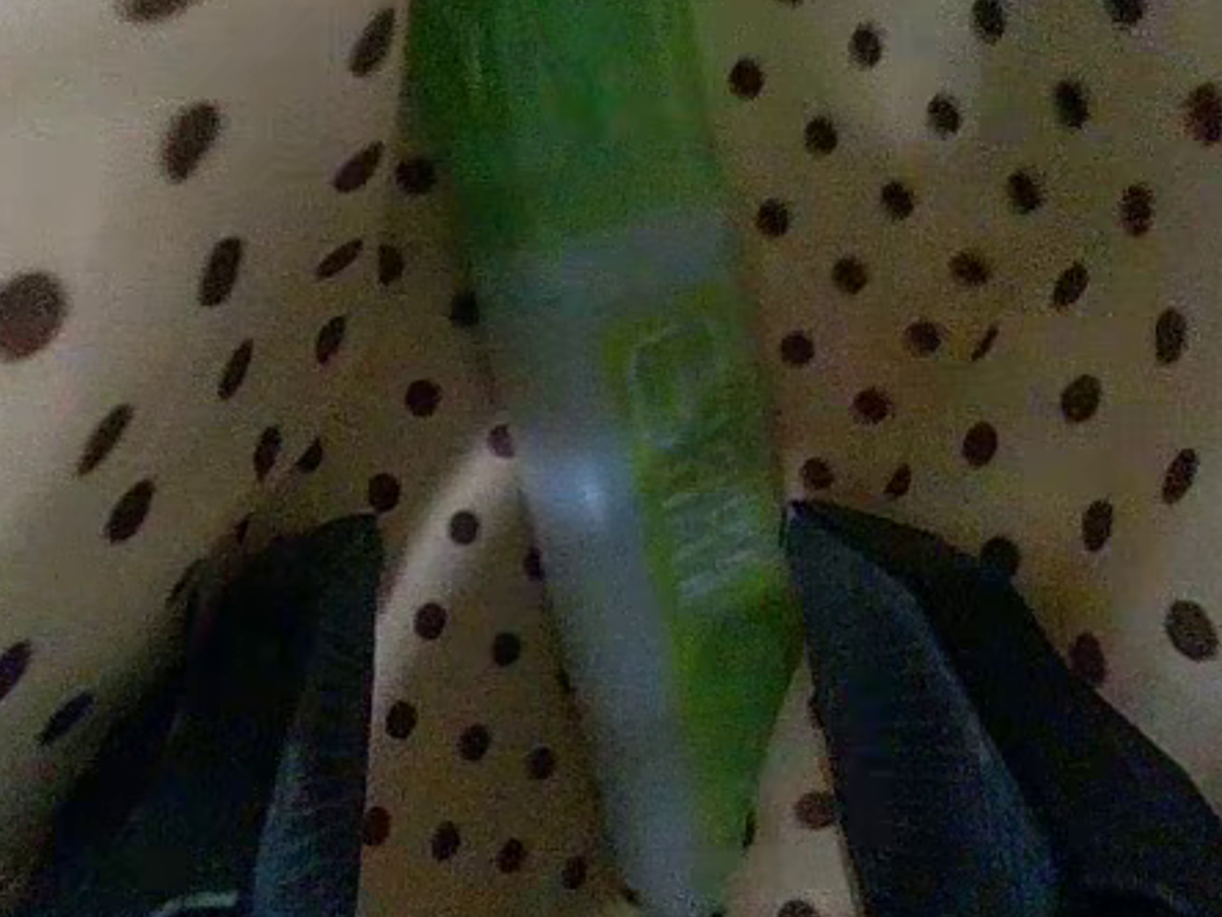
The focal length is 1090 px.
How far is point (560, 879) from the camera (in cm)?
11.7
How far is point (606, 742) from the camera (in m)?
0.110
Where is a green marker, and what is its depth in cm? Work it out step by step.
Pixel: (609, 340)
Edges: (504, 398), (756, 349)
Size in pixels = √((756 − 504)² + (398 − 349)²) = 257 px
Actual size ≈ 2.4 cm
Depth = focal length × actual size / size in pixels = 1090 × 2.4 / 257 = 10.2 cm
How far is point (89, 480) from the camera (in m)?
0.062
